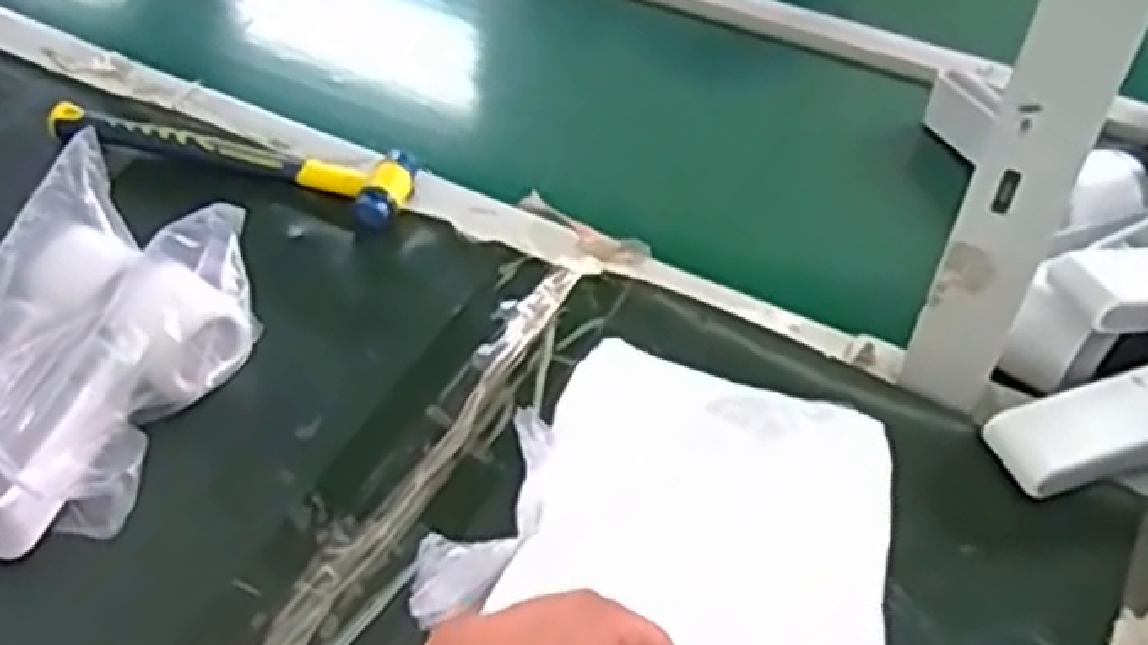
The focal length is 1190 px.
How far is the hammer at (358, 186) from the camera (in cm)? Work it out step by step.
Edge pixels: (49, 133), (414, 191)
Real span parallel to the image plane ≈ 23.5 cm
Apparent span = √((414 − 49)² + (191 − 133)²) = 370 px
Distance from the camera = focal length × real span / apparent span = 1190 × 23.5 / 370 = 75.6 cm
